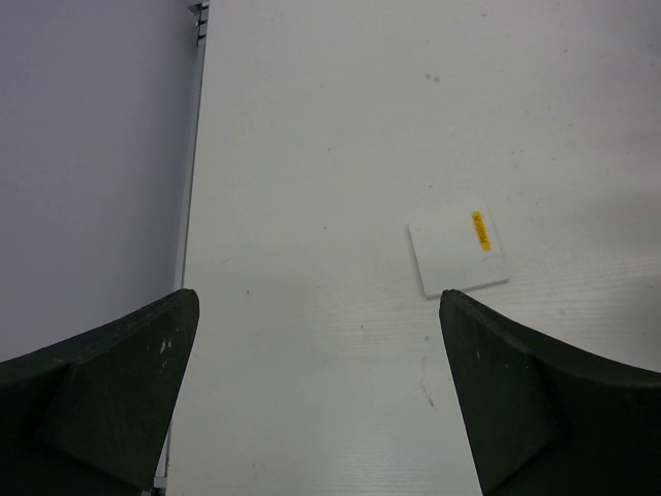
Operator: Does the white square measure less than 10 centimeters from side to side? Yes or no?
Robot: yes
